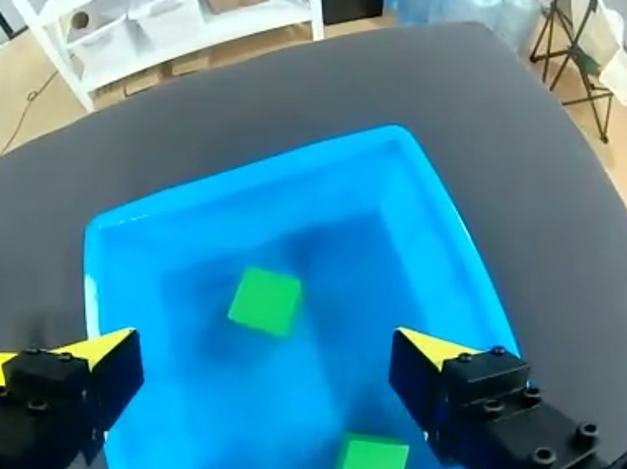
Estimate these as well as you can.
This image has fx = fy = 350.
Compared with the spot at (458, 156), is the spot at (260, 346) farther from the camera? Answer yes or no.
no
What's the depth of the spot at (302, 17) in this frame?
1254 mm
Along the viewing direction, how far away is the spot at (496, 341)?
117 mm
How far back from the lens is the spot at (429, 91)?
267 mm
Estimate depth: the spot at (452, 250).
139 mm
